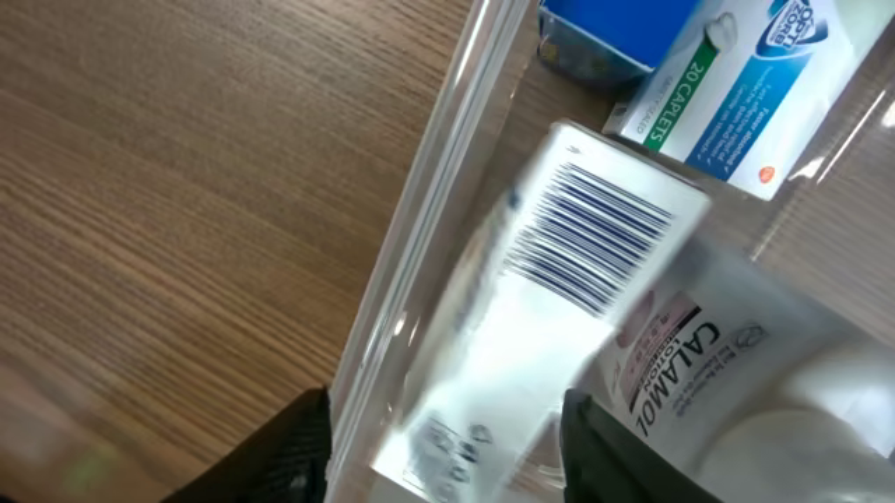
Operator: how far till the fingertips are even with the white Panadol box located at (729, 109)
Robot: Approximately 62 mm.
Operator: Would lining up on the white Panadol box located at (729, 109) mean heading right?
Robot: Yes
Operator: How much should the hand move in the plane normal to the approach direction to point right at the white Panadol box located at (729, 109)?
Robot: Right by 80 mm and up by 53 mm.
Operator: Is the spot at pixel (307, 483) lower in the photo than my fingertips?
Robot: Yes.
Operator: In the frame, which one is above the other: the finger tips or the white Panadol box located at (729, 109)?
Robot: The white Panadol box located at (729, 109).
